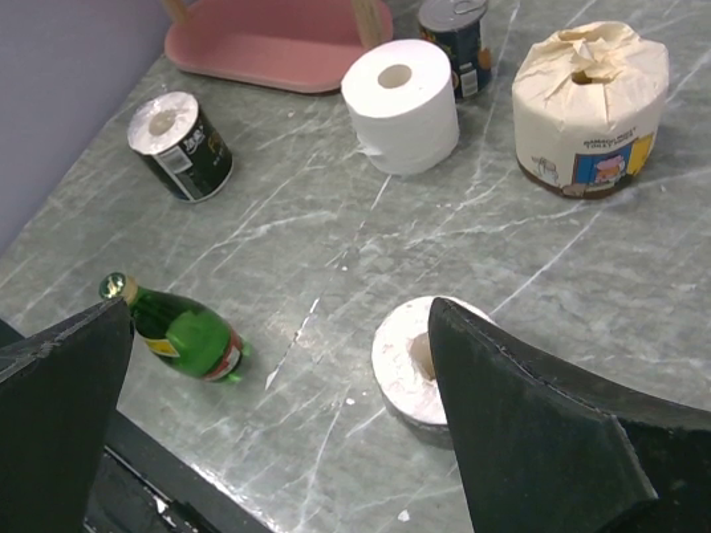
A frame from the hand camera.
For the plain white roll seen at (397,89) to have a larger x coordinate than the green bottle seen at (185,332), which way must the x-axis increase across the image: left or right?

right

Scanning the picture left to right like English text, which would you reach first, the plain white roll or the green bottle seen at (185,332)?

the green bottle

